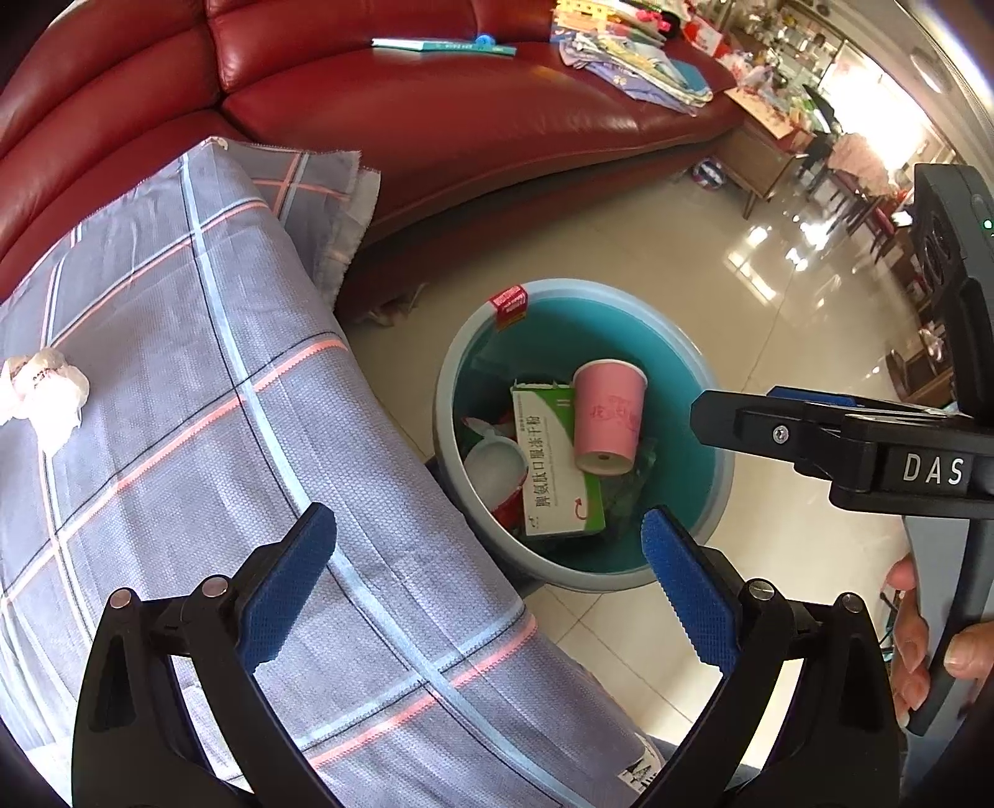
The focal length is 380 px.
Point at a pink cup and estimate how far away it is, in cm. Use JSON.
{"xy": [609, 385], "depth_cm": 31.3}
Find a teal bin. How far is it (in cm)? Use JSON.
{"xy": [574, 324], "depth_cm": 32.4}
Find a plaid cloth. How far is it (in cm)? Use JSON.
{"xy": [419, 685], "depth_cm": 12.2}
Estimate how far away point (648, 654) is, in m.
0.554
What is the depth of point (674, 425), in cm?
31.7
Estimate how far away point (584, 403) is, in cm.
32.2
